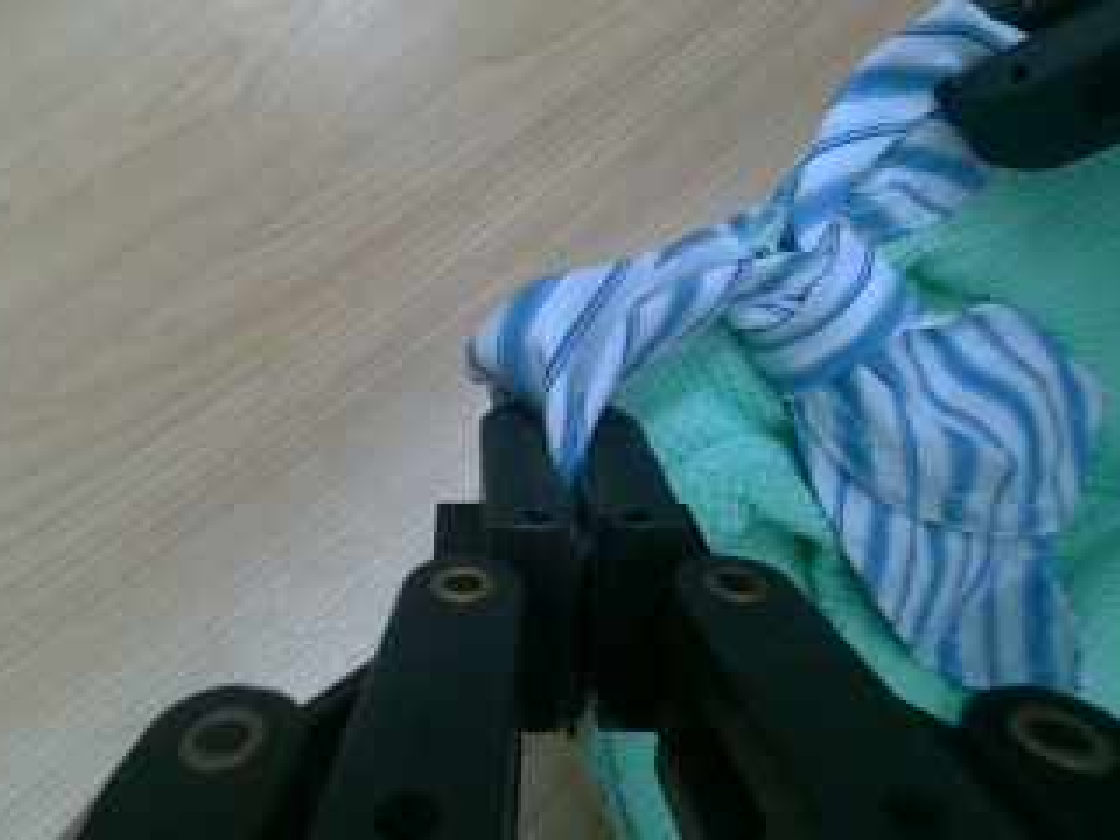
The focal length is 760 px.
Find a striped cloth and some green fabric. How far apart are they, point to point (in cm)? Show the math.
Striped cloth: at (943, 404), depth ≈ 10.7 cm
Green fabric: at (1048, 250), depth ≈ 12.0 cm
Offset across the image ≈ 3.6 cm
Depth offset = 12.0 − 10.7 = 1.3 cm
Distance = √(offset across the image² + depth offset²) = √(3.6² + 1.3²) = 3.8 cm
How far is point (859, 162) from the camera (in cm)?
10.4
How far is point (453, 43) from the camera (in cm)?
20.2
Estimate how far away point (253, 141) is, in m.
0.190
